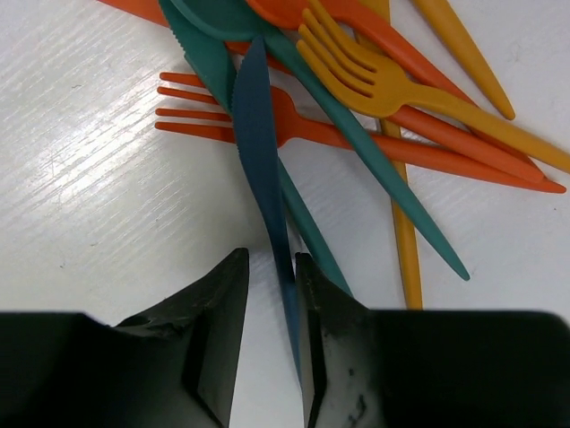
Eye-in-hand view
Input: Can you estimate how far the yellow-orange fork at (375,80) is from the spot at pixel (29,57)?
A. 0.054 m
B. 0.232 m
C. 0.026 m
D. 0.112 m
Output: D
Input: Estimate depth: the red-orange fork at (292,130).
A. 0.127 m
B. 0.243 m
Output: A
Input: What distance is there between the red-orange fork at (292,130) and the dark blue knife at (257,134)?
A. 0.029 m
B. 0.102 m
C. 0.015 m
D. 0.054 m
Output: C
Input: What's the distance to the dark blue knife at (257,134) from the camera position?
A. 0.065 m
B. 0.119 m
Output: B
Input: Which of the spot at pixel (498,240) and the yellow-orange fork at (375,80) is at the greater distance from the camera?
A. the spot at pixel (498,240)
B. the yellow-orange fork at (375,80)
Output: A
Input: Find the distance between the spot at pixel (435,124) and the camera.
A. 0.133 m
B. 0.605 m
C. 0.283 m
Output: A
Input: How much farther than the spot at pixel (223,396) is the spot at pixel (380,221) from the camera?
A. 0.056 m
B. 0.033 m
Output: A
